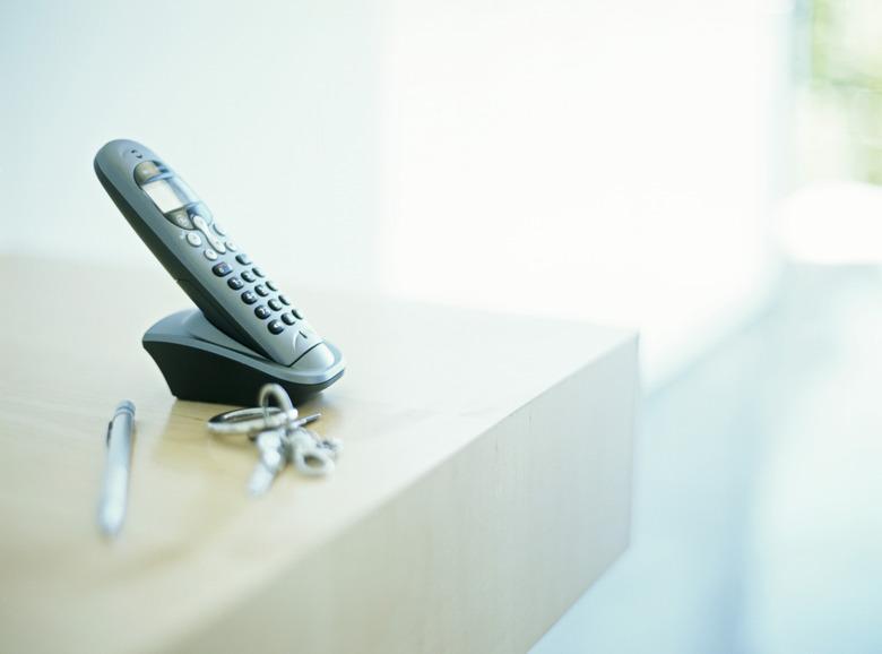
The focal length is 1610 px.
### Who is nearer to the camera, the silver pen or the phone keypad? Use a full sentence.
From the camera's viewpoint, the closer of the silver pen and the phone keypad is the silver pen.

### What depth would a depth sensor at the camera report for the key ring loop at <250, 420>? Use a full sentence.
The key ring loop at <250, 420> sits 68.2 centimeters from the camera.

### How far is it from the phone charging base at <231, 363> over to the silver and black handset at <213, 289>? Use a full sentence.
The distance of the phone charging base at <231, 363> from the silver and black handset at <213, 289> is about 3.4 centimeters.

### How much farther into the scene does the silver and black handset at <213, 289> lie than the surface at <17, 556>? Use a full sentence.
The silver and black handset at <213, 289> is farther from the camera than the surface at <17, 556> by 14.6 centimeters.

### Between the key at <268, 461> and the phone keypad at <245, 280>, how far is it? Use a full sentence.
Between the phone keypad at <245, 280> and the key at <268, 461>, the distance is 11.7 centimeters.

